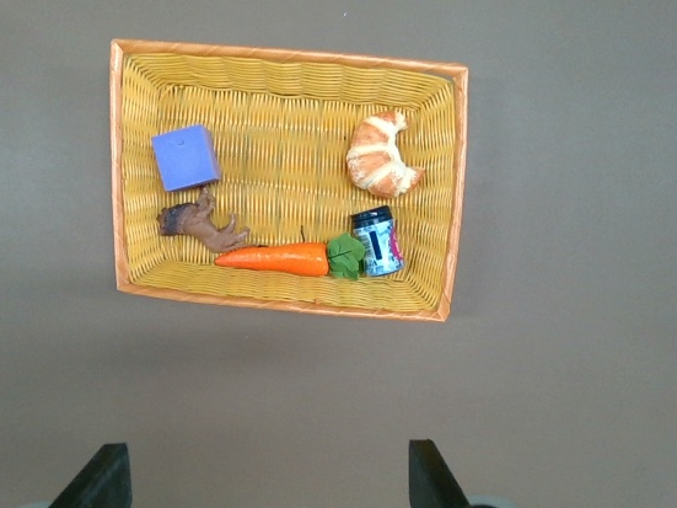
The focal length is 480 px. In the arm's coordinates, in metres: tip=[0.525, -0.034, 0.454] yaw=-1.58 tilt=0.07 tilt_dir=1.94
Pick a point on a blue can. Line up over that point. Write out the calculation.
Blue can: pixel (375, 226)
Where the gripper would land: (314, 273)
Gap right in the picture ≈ 0.073 m
Gap up in the picture ≈ 0.057 m
Picture right, in the arm's axes = (cos(yaw), sin(yaw)) = (cos(-1.58), sin(-1.58)) = (-0.009, -1.000)
Picture up, in the arm's axes = (-sin(yaw), cos(yaw)) = (1.000, -0.009)
Move = gap right * picture right + gap up * picture up = 0.073 * (-0.009, -1.000) + 0.057 * (1.000, -0.009) = (0.056, -0.074) m
New position = tip + move = (0.525, -0.034) + (0.056, -0.074) = (0.581, -0.108) m
Distance to move = sqrt(0.056^2 + (-0.074)^2) = 0.093 m
Lined up to begin with (within 0.02 m)? 0.093 >= 0.02, so no
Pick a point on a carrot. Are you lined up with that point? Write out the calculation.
Carrot: pixel (301, 257)
Where the gripper would land: (314, 273)
Gap right in the picture ≈ -0.015 m
Gap up in the picture ≈ 0.020 m
Picture right, in the arm's axes = (cos(yaw), sin(yaw)) = (cos(-1.58), sin(-1.58)) = (-0.009, -1.000)
Picture up, in the arm's axes = (-sin(yaw), cos(yaw)) = (1.000, -0.009)
Move = gap right * picture right + gap up * picture up = -0.015 * (-0.009, -1.000) + 0.020 * (1.000, -0.009) = (0.020, 0.015) m
New position = tip + move = (0.525, -0.034) + (0.020, 0.015) = (0.545, -0.019) m
Distance to move = sqrt(0.020^2 + 0.015^2) = 0.025 m
Lined up (within 0.02 m)? 0.025 >= 0.02, so no
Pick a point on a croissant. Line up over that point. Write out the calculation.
Croissant: pixel (377, 169)
Where the gripper would land: (314, 273)
Gap right in the picture ≈ 0.076 m
Gap up in the picture ≈ 0.124 m
Picture right, in the arm's axes = (cos(yaw), sin(yaw)) = (cos(-1.58), sin(-1.58)) = (-0.009, -1.000)
Picture up, in the arm's axes = (-sin(yaw), cos(yaw)) = (1.000, -0.009)
Move = gap right * picture right + gap up * picture up = 0.076 * (-0.009, -1.000) + 0.124 * (1.000, -0.009) = (0.123, -0.077) m
New position = tip + move = (0.525, -0.034) + (0.123, -0.077) = (0.648, -0.111) m
Distance to move = sqrt(0.123^2 + (-0.077)^2) = 0.145 m
Lined up to begin with (within 0.02 m)? 0.145 >= 0.02, so no
